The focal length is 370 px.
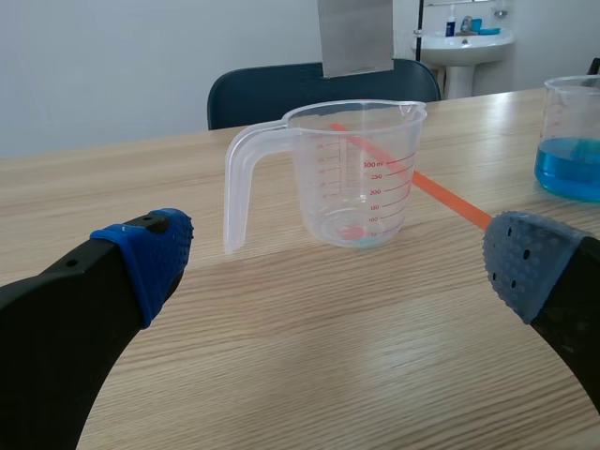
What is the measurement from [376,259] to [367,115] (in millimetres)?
110

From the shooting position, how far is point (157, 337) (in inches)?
7.88

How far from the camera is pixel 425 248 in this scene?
0.259 metres

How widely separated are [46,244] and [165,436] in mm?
227

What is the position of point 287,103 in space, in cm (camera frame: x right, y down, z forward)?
(-3.0, -24.1, 69.1)

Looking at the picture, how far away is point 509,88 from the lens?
2243mm

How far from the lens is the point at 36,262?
27.5 centimetres

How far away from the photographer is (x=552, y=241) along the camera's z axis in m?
0.083

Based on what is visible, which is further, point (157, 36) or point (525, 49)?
point (525, 49)

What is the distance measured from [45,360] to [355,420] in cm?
12.4

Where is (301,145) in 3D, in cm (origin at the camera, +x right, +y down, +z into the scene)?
(-0.1, -5.2, 22.4)

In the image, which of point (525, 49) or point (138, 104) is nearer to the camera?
point (138, 104)

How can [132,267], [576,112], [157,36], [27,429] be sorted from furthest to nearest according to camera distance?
[157,36]
[576,112]
[132,267]
[27,429]

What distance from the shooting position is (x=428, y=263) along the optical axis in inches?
9.56

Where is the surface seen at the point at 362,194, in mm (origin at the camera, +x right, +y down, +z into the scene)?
(37, -23, 233)

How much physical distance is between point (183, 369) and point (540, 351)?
0.173 m

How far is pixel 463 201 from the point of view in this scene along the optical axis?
318 mm

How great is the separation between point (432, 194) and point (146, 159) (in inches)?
14.24

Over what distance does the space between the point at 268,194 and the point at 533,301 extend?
28.6cm

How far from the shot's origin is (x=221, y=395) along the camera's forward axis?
166 mm

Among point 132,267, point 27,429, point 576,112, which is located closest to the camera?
point 27,429

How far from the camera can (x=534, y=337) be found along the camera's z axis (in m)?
0.183

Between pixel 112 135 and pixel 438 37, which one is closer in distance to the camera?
pixel 112 135
